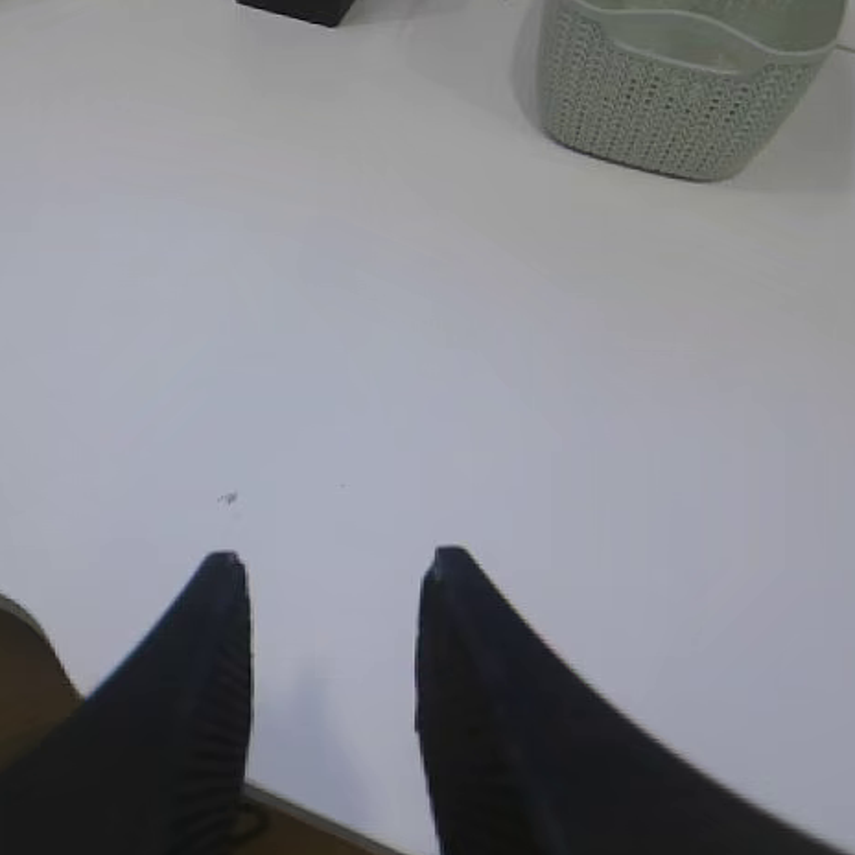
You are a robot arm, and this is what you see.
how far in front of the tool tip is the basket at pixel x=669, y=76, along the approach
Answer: 38.6 centimeters
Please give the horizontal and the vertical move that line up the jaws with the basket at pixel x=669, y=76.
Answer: 18.1 centimeters right, then 2.5 centimeters up
